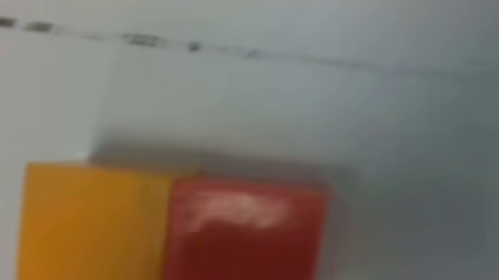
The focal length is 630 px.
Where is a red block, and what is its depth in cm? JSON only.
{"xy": [245, 238], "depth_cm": 15.7}
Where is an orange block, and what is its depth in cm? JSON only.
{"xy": [94, 221], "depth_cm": 16.0}
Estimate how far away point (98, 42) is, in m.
0.199
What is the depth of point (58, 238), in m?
0.162
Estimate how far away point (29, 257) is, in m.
0.163
